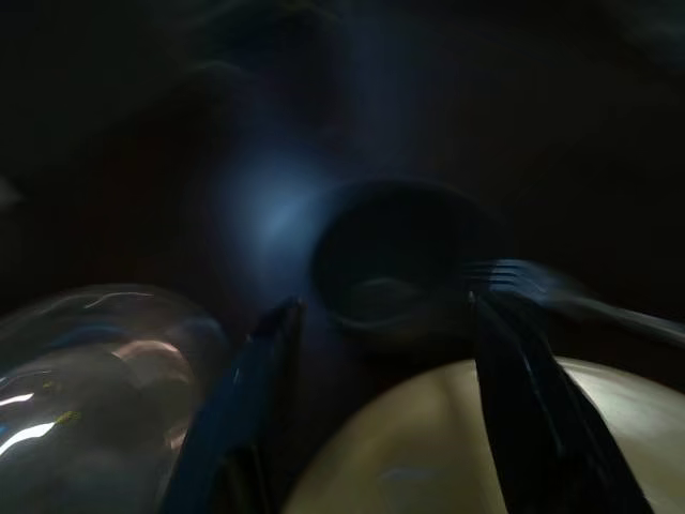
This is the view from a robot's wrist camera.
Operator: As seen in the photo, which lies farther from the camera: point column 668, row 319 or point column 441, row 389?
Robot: Point column 668, row 319 is farther.
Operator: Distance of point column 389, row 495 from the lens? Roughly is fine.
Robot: Estimated at 166 millimetres.
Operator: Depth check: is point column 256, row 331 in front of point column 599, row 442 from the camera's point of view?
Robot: no
